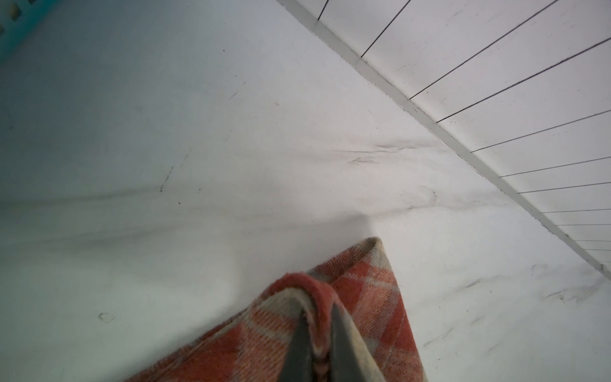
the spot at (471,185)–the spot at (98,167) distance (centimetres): 34.4
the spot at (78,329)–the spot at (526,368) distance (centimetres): 44.1
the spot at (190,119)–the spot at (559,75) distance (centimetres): 29.8
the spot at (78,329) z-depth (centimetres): 10.3
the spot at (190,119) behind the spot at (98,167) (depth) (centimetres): 2.2
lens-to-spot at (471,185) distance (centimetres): 26.4
